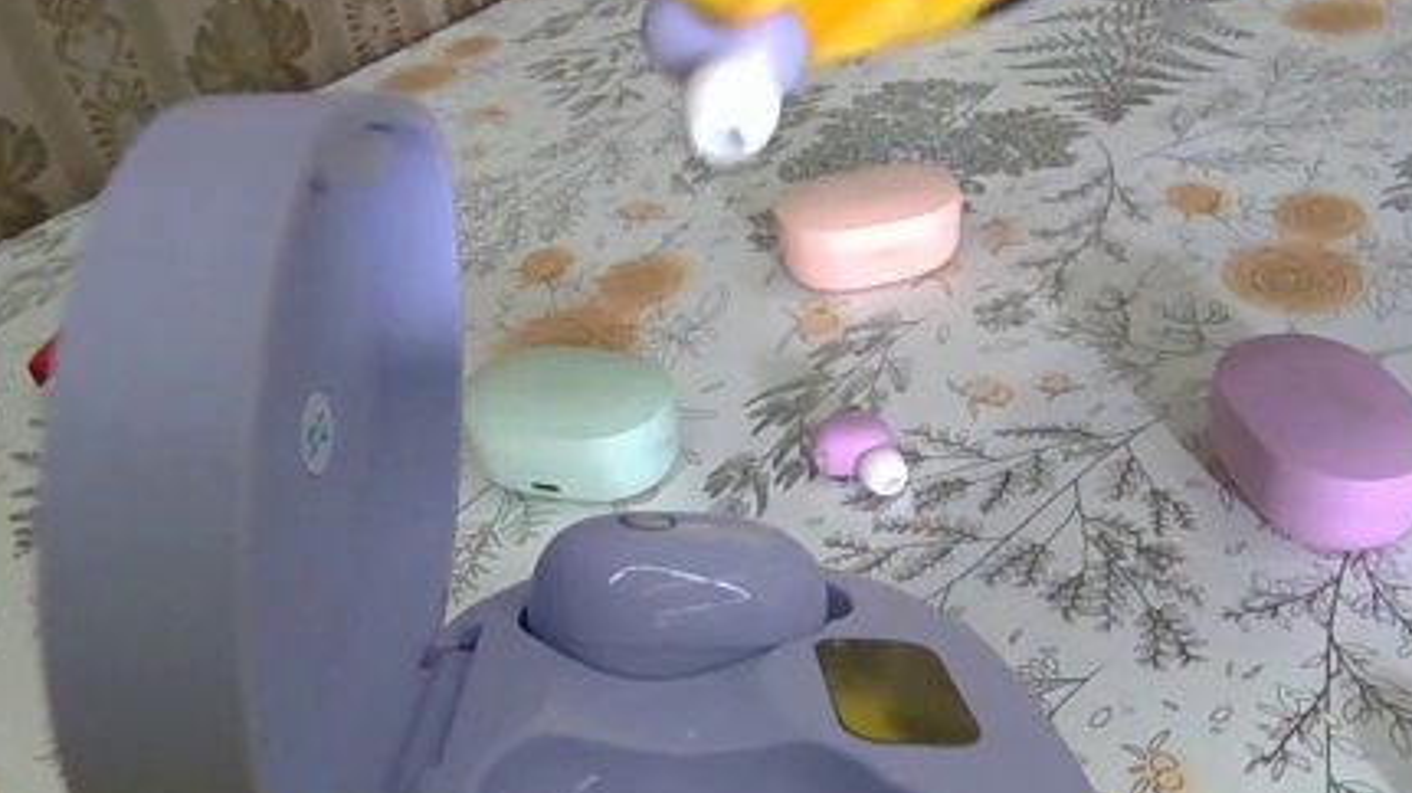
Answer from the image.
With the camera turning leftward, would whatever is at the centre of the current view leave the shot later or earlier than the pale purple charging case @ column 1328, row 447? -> later
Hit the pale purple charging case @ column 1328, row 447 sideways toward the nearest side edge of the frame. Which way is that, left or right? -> right
